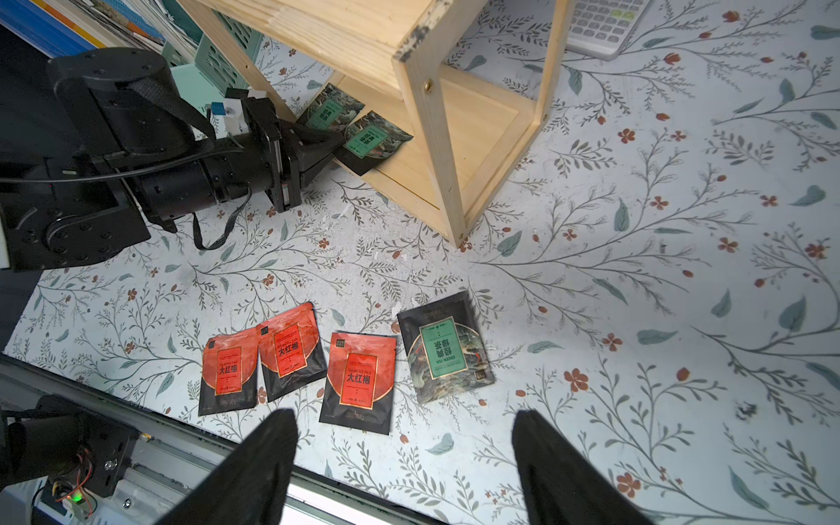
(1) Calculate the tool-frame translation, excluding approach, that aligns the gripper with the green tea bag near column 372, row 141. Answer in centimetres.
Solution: Move the gripper 4.8 centimetres to the left and 4.3 centimetres up.
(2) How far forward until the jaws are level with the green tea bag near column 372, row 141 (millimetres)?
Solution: 338 millimetres along the approach axis.
